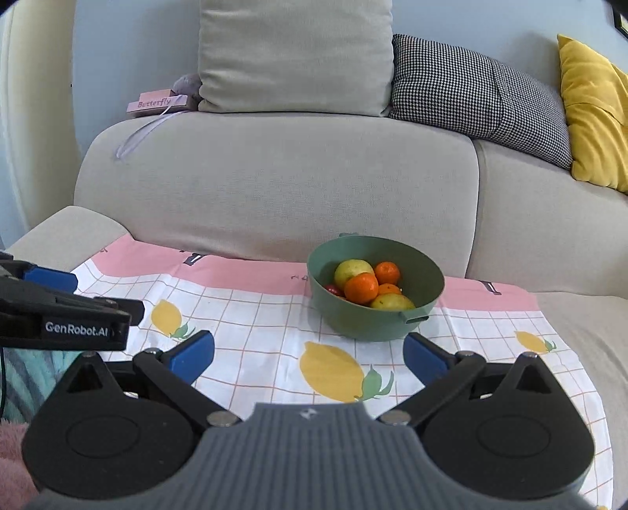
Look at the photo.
### What distance separates the spot at (x=394, y=129) from the camera?
50.1 centimetres

### I'd like to know the distance between the soft sofa at pixel (x=275, y=184) and the lemon cloth at pixel (x=255, y=314).
24.3 centimetres

### Can you tell how far the lemon cloth at pixel (x=255, y=314) is from the camera?
40.4 centimetres

### Who is nearer to the camera, the spot at (x=235, y=34) or the spot at (x=127, y=383)?
the spot at (x=127, y=383)

### How far into the scene is the spot at (x=404, y=62), counting from the camera?
49.1 centimetres

### how far behind the spot at (x=200, y=357), depth-wise, is the spot at (x=409, y=45)?
36.7 centimetres

### Checking: how far is the spot at (x=127, y=383) from the spot at (x=394, y=129)?
56.4 centimetres

### which one closer to camera, the soft sofa at pixel (x=275, y=184) or the spot at (x=183, y=357)?
the spot at (x=183, y=357)

